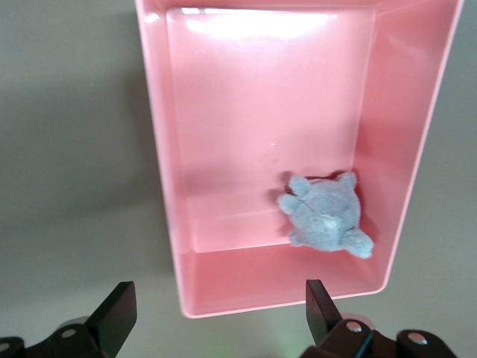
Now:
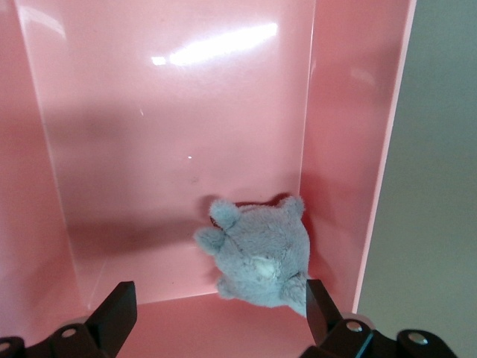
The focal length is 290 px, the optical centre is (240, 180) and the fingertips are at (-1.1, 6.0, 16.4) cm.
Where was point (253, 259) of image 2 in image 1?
[321, 216]
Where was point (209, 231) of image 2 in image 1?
[289, 197]
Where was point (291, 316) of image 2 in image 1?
[345, 257]
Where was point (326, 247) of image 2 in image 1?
[373, 210]
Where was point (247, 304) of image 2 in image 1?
[312, 250]
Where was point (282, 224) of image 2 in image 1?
[341, 193]
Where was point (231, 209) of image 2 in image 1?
[304, 181]
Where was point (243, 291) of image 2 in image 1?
[312, 239]
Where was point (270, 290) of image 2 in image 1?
[333, 238]
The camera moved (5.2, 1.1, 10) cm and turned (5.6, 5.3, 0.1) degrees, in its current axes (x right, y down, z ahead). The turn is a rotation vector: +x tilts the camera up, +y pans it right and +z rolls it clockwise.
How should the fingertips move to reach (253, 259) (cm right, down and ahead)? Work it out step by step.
In image 1: (321, 216)
Lens distortion: small
Without the rotation = (321, 216) rotated by (-5.6, -5.3, -0.1) degrees = (294, 244)
Shift in x = 294 − 253 = 41 px
Pixels from centre = 294 − 240 = 54 px
Depth = (focal length × move right − pixels from centre × move ahead) ÷ shift = (290 × 5.2 − 54 × 10) ÷ 41 = (1508 − 540) ÷ 41 = 968 ÷ 41 = 23.6 cm
Right of the camera = (x − centre x) × depth ÷ focal length = (253 − 240) × 23.6 ÷ 290 = 1.1 cm
Down from the camera = (y − centre y) × depth ÷ focal length = (259 − 180) × 23.6 ÷ 290 = 6.4 cm
Offset = (right, down, depth) − fingertips = (1.1, 6.4, 23.6) − (-1.1, 6.0, 16.4) = (2.2, 0.4, 7.2) cm
Is that point where the fingertips would close? no
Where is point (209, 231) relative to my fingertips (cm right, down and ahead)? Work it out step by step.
In image 1: (289, 197)
Lens distortion: small
Without the rotation = (289, 197) rotated by (-5.6, -5.3, -0.1) degrees = (262, 225)
Shift in x = 262 − 209 = 53 px
Pixels from centre = 262 − 240 = 22 px
Depth = (focal length × move right − pixels from centre × move ahead) ÷ shift = (290 × 5.2 − 22 × 10) ÷ 53 = (1508 − 220) ÷ 53 = 1288 ÷ 53 = 24.3 cm
Right of the camera = (x − centre x) × depth ÷ focal length = (209 − 240) × 24.3 ÷ 290 = -2.6 cm
Down from the camera = (y − centre y) × depth ÷ focal length = (231 − 180) × 24.3 ÷ 290 = 4.3 cm
Offset = (right, down, depth) − fingertips = (-2.6, 4.3, 24.3) − (-1.1, 6.0, 16.4) = (-1.5, -1.7, 7.9) cm
Is that point where the fingertips would close? no
